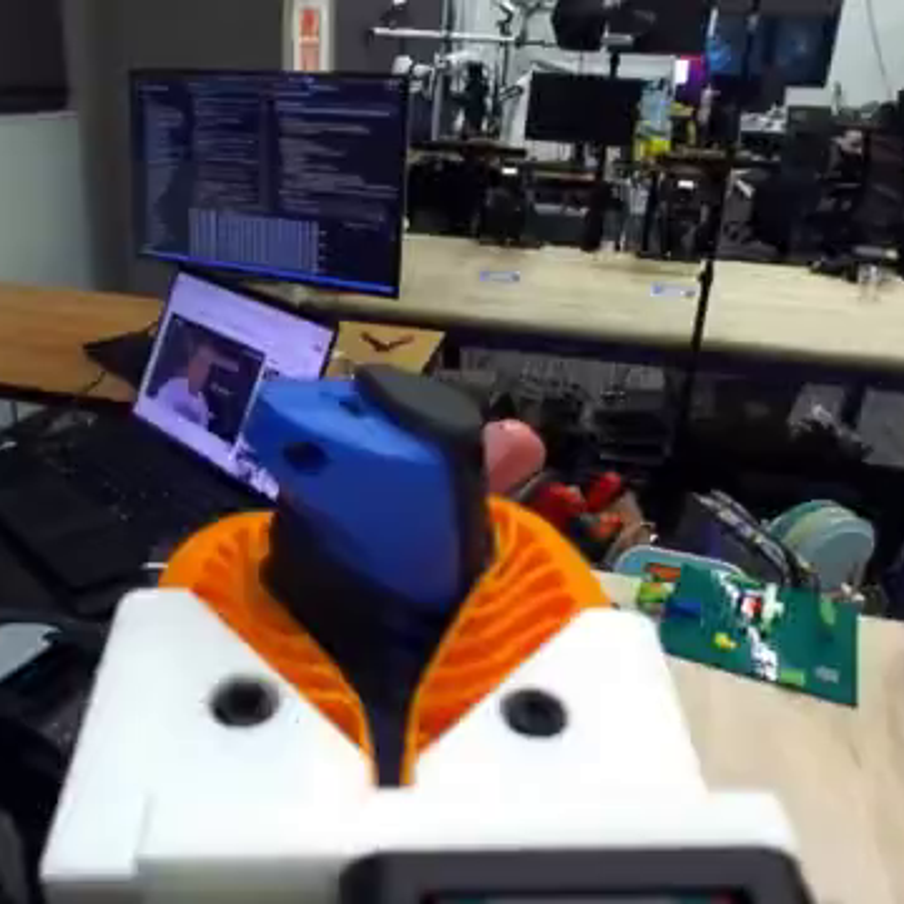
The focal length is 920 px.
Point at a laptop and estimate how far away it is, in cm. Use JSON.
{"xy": [94, 493], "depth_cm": 101.0}
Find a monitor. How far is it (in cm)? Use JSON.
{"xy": [272, 149], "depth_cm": 159.2}
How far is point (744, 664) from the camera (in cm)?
76.5
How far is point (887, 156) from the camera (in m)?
5.142
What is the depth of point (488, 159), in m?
3.632
